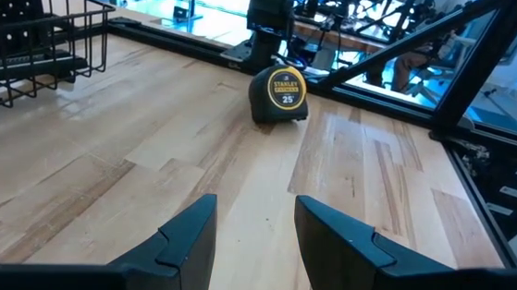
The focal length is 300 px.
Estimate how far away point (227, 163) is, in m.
0.360
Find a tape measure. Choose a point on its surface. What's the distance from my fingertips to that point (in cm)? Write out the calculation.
Where the fingertips would meet: pixel (256, 209), depth ≈ 11.0 cm
Tape measure: pixel (277, 89), depth ≈ 42.6 cm
Ahead = object depth − fingertip depth = 42.6 − 11.0 = 31.6 cm
Right of the fingertips ≈ 6.0 cm
Down from the fingertips ≈ -11.6 cm
Total distance = √(ahead² + right² + down²) = √(31.6² + 6.0² + (-11.6)²) = 34.2 cm
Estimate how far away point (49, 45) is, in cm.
46.3
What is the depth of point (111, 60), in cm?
55.6
